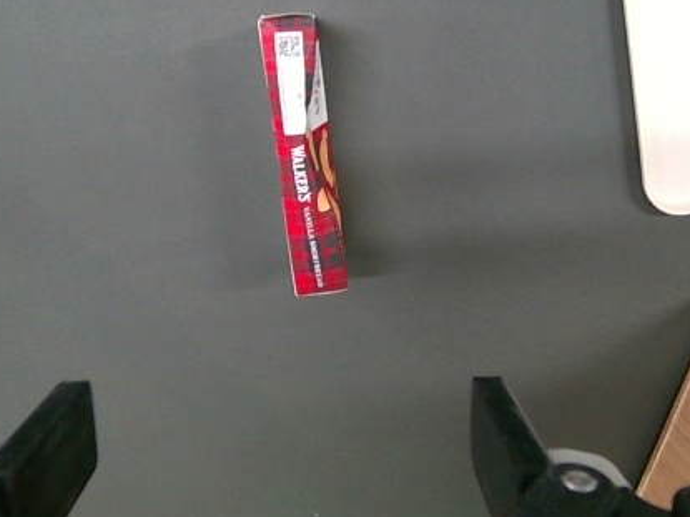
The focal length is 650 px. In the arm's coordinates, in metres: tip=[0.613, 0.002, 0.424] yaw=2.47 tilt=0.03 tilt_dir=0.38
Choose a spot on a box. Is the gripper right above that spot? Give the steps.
Box: at (306, 153)
Where the gripper would land: (313, 165)
Offset right in the picture ~ -0.005 m
Offset up in the picture ~ 0.009 m
Picture right, in the arm's axes = (cos(yaw), sin(yaw)) = (cos(2.47), sin(2.47)) = (-0.783, 0.622)
Picture up, in the arm's axes = (-sin(yaw), cos(yaw)) = (-0.622, -0.783)
Move = offset right * picture right + offset up * picture up = -0.005 * (-0.783, 0.622) + 0.009 * (-0.622, -0.783) = (-0.002, -0.010) m
New position = tip + move = (0.613, 0.002) + (-0.002, -0.010) = (0.611, -0.008) m
Length of the move = sqrt((-0.002)**2 + (-0.010)**2) = 0.010 m
Lined up (within 0.02 m)? 0.010 < 0.02, so yes
